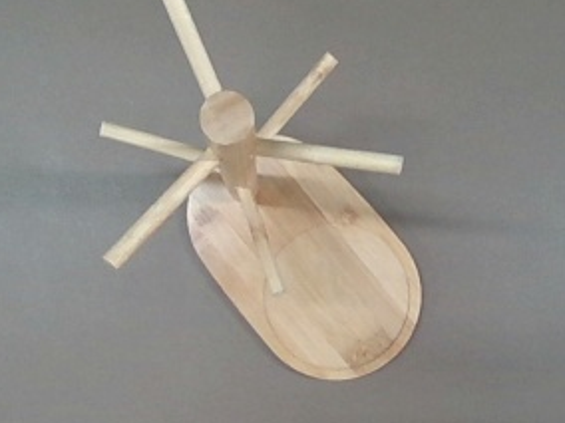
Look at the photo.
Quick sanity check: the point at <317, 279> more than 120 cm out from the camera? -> No
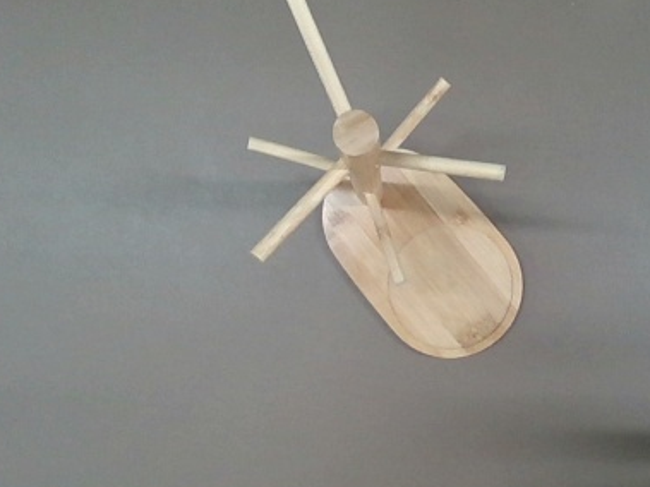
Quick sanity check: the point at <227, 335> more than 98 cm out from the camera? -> No
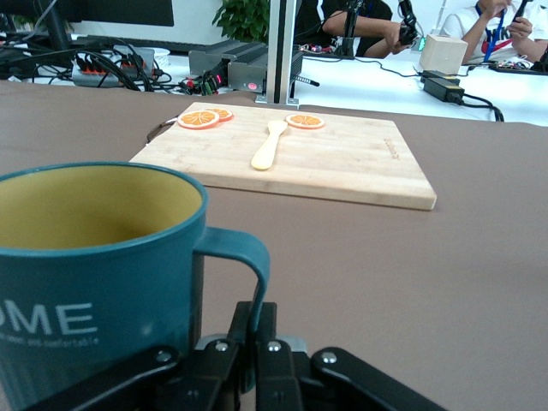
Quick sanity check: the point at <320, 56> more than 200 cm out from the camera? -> No
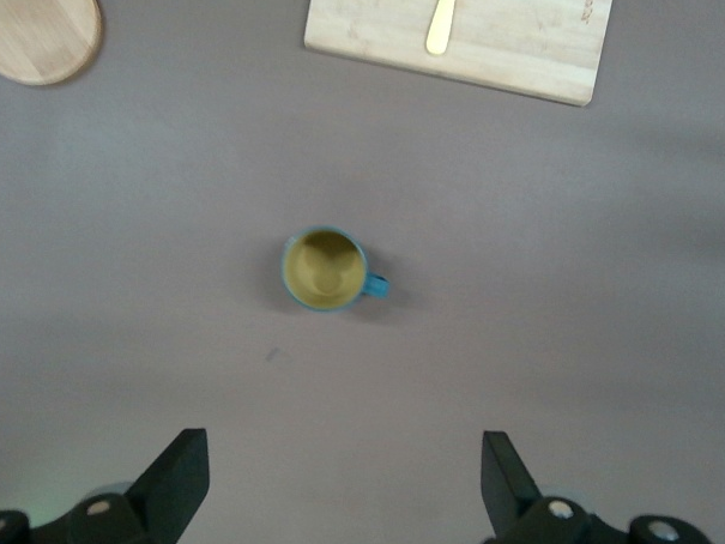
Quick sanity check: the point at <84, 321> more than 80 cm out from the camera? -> No
